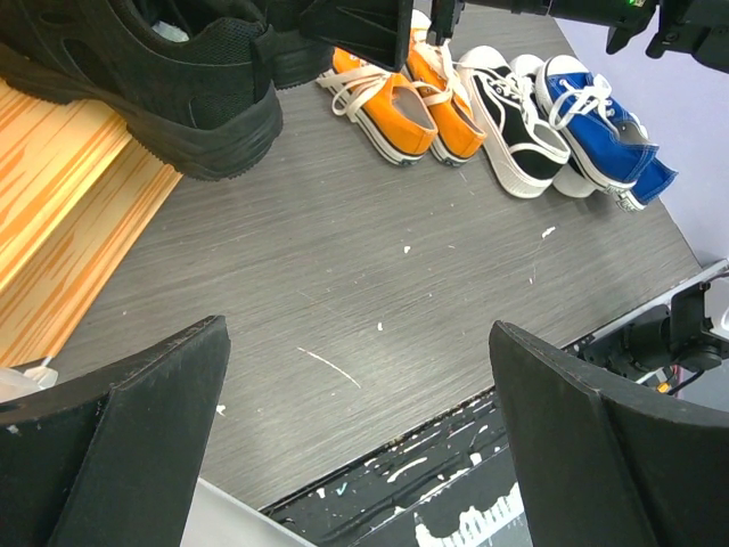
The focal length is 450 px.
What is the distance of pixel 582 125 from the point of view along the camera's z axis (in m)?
0.592

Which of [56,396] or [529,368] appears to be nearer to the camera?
[56,396]

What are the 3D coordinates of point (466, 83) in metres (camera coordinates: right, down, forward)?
(0.146, -0.275, 0.640)

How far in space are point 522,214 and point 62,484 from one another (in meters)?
0.643

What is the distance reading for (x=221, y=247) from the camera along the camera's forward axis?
0.472m

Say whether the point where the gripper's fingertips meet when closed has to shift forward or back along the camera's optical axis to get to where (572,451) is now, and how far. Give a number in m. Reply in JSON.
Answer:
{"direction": "back", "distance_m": 0.058}

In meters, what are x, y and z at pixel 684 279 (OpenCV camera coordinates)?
(0.518, 0.007, 0.718)

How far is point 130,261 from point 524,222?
50.2 centimetres

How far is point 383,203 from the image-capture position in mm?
562

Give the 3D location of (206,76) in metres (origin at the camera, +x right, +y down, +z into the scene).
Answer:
(-0.093, -0.116, 0.260)

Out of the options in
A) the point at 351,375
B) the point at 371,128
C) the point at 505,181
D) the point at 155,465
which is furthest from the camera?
the point at 505,181

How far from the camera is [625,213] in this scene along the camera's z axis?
721mm

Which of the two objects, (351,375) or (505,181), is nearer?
(351,375)

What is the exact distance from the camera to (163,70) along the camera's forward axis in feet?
0.843

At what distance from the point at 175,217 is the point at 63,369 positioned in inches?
6.96

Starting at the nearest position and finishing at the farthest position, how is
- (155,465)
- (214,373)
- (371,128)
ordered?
(155,465)
(214,373)
(371,128)

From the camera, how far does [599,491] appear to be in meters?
0.082

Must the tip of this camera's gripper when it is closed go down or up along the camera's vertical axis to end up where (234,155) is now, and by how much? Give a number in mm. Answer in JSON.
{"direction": "up", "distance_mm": 99}

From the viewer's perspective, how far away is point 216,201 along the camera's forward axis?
0.487 meters

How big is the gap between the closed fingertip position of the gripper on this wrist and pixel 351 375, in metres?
0.339

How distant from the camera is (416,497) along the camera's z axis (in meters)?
0.456

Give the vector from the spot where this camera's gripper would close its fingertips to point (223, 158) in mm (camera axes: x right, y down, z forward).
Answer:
(-94, -96, 154)

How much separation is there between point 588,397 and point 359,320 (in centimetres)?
41.7

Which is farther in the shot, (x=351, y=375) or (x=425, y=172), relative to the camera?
(x=425, y=172)

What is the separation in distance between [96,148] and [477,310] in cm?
43.3

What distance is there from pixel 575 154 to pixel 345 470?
49.1 cm

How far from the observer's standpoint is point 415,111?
0.547 meters
